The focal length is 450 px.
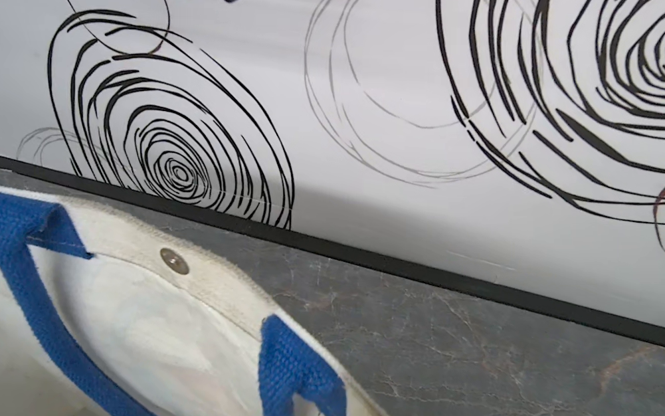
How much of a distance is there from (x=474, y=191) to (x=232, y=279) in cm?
30.1

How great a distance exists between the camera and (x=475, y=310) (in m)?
0.424

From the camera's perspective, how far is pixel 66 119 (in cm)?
57.9

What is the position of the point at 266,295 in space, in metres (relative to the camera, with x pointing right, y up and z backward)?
(-0.023, -0.030, -0.162)

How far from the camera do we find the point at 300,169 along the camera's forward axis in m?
0.487

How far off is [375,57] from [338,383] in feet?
0.965

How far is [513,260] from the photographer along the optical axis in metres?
0.446

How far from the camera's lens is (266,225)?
550mm

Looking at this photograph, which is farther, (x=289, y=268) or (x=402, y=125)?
(x=289, y=268)

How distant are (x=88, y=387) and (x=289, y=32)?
0.951 feet

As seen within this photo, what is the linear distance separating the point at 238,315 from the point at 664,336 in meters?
0.439

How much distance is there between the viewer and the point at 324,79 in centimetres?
41.0

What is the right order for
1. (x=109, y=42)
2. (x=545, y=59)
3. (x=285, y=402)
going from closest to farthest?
(x=285, y=402)
(x=545, y=59)
(x=109, y=42)

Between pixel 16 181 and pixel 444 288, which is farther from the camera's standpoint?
pixel 16 181

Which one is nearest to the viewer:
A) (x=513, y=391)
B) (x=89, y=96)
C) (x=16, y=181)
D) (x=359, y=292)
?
(x=513, y=391)

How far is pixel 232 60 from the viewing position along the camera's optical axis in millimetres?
438

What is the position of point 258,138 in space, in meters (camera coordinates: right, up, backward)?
(-0.075, 0.067, -0.483)

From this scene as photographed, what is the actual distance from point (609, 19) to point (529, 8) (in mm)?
53

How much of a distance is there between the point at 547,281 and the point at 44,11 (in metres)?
0.579

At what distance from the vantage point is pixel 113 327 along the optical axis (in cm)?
24.5

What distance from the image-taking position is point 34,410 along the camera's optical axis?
32.7cm

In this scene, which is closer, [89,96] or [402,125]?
[402,125]

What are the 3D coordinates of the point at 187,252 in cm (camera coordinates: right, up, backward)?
(-5.6, -1.7, -18.1)
